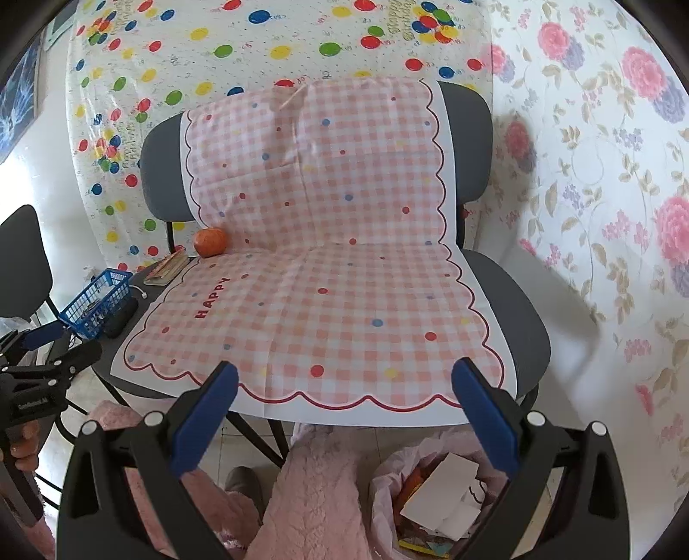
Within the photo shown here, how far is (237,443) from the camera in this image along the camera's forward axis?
643 mm

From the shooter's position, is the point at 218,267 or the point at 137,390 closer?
the point at 137,390

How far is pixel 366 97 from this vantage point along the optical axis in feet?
1.367

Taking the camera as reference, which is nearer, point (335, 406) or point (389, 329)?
point (335, 406)

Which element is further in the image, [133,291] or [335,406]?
[133,291]

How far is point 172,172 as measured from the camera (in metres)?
0.487

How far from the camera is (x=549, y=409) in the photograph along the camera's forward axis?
0.490m

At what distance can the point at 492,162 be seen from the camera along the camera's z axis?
0.650m

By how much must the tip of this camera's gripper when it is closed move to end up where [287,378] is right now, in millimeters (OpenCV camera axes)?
(-65, 63, 161)

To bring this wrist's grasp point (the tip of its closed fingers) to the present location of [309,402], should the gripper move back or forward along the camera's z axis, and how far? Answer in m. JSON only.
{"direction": "forward", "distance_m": 0.147}

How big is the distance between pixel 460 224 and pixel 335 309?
1.116 feet

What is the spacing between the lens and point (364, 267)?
46.7cm

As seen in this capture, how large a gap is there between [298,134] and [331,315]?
0.354 m

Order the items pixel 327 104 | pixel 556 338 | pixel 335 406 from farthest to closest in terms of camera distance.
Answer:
pixel 556 338 → pixel 327 104 → pixel 335 406

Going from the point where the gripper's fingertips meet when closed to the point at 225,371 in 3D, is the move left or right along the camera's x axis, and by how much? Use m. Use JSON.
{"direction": "left", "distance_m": 0.047}

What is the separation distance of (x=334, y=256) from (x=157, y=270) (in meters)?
0.387

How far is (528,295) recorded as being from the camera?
597 mm

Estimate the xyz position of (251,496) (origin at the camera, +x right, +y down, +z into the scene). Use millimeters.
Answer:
(-221, 491, 469)

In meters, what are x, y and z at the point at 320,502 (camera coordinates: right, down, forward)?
(-0.032, 0.297, 0.287)

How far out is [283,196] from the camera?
0.508 m

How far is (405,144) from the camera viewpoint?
1.457ft

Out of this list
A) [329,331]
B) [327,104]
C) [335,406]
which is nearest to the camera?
[335,406]

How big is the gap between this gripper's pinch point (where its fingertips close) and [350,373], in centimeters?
16.9

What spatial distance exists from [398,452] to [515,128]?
802 millimetres

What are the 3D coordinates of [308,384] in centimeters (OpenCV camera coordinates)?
(-3.9, 10.5, 28.4)

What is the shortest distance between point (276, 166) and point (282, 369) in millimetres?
383

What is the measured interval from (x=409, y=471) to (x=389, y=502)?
0.211ft
